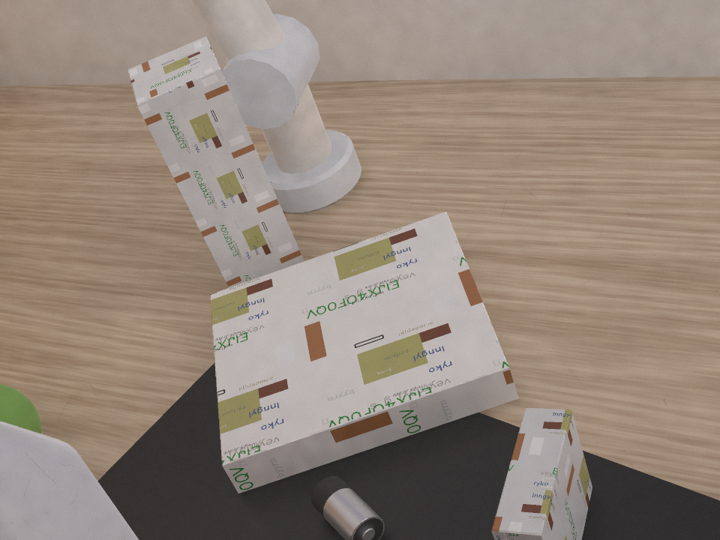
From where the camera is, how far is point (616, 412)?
2.390ft

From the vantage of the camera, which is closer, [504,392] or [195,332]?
[504,392]

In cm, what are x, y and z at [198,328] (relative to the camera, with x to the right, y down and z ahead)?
(-14.0, 5.0, 94.0)

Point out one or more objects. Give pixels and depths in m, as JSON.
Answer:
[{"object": "box", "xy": [544, 481], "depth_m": 0.606}]

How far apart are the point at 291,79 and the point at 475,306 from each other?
10.88 inches

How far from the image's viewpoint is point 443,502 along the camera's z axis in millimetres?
713

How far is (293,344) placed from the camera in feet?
2.721

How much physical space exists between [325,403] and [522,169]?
0.323 metres

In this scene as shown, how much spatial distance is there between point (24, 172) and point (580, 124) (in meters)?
0.655

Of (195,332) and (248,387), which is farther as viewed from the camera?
(195,332)

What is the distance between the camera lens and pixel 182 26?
4.127 ft

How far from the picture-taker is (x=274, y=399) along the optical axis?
789 millimetres

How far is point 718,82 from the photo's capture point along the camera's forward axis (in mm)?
983

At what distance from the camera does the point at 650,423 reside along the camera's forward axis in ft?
2.339

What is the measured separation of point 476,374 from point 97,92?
0.812 m

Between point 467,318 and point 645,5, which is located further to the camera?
point 645,5

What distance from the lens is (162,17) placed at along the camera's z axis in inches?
49.71

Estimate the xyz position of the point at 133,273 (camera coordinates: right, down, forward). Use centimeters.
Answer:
(-21.6, 0.3, 103.7)
